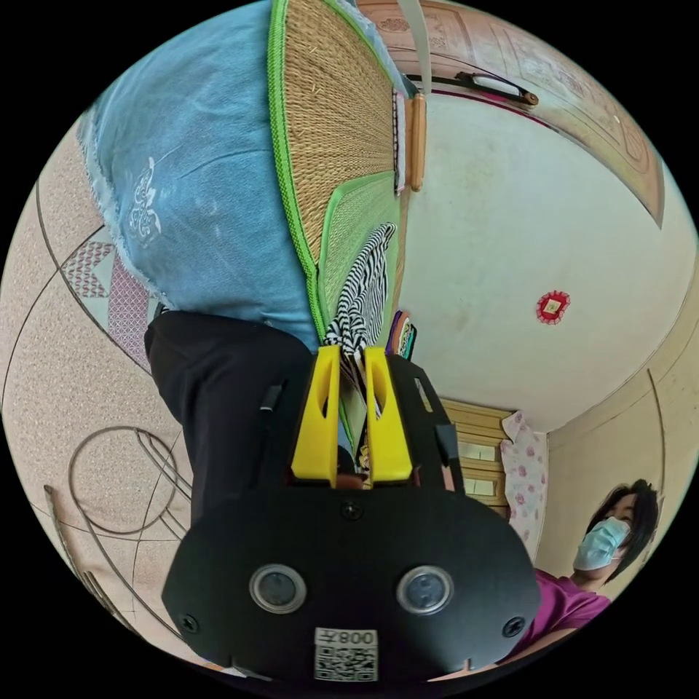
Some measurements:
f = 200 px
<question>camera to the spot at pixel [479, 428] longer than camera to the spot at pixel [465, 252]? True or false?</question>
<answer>True.</answer>
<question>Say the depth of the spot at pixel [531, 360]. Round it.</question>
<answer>About 1.9 metres.</answer>
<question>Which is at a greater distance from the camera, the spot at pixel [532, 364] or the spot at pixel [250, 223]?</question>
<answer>The spot at pixel [532, 364].</answer>
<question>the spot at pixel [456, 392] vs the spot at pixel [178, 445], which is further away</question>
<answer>The spot at pixel [456, 392].</answer>
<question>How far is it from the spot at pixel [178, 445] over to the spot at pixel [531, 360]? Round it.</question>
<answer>About 3.3 metres.</answer>
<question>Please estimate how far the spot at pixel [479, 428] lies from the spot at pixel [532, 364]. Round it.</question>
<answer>About 1.3 metres.</answer>
